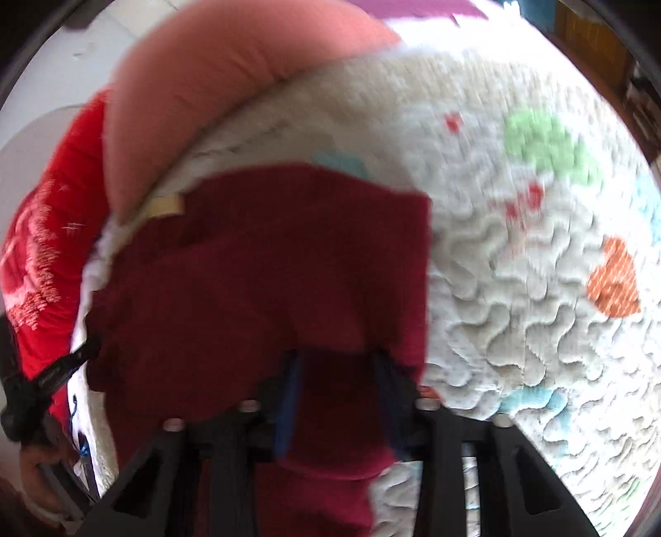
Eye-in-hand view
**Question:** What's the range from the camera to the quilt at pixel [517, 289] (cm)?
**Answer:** 11.2 centimeters

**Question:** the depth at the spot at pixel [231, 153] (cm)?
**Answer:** 20.9 centimeters

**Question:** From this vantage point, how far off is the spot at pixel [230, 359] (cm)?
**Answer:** 14.6 centimeters

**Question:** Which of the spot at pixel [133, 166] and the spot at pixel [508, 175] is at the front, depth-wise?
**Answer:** The spot at pixel [508, 175]

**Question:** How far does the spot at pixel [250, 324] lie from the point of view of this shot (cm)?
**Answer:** 14.4 centimeters

